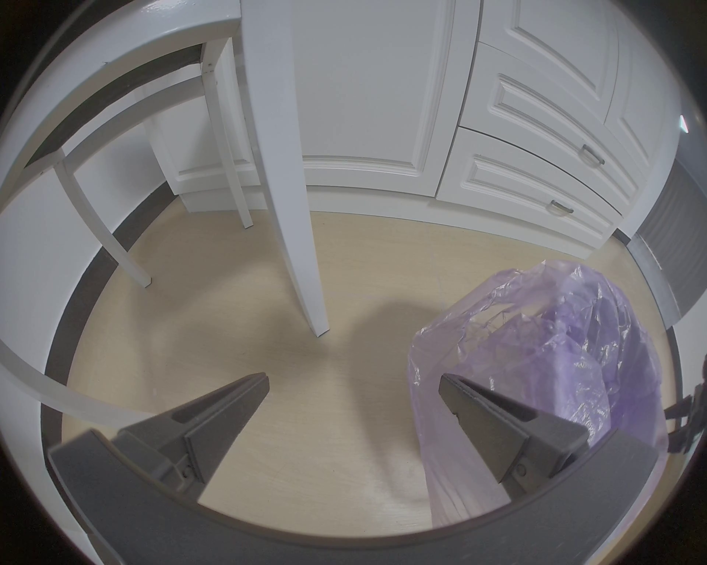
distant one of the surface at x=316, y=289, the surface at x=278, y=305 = the surface at x=278, y=305
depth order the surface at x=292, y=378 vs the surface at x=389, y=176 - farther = the surface at x=389, y=176
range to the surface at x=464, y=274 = 401 millimetres
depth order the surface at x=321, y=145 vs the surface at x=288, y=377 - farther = the surface at x=321, y=145
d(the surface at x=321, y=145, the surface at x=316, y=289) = 340 millimetres
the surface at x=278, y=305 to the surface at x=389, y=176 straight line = 370 millimetres
